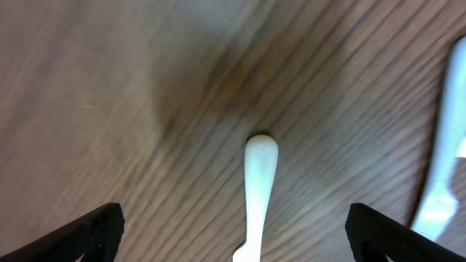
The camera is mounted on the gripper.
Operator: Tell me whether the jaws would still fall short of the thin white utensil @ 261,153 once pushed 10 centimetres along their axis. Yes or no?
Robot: no
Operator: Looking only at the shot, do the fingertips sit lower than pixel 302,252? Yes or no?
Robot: no
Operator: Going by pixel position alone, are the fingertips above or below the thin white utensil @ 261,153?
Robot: below
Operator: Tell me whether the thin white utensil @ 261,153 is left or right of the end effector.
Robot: right
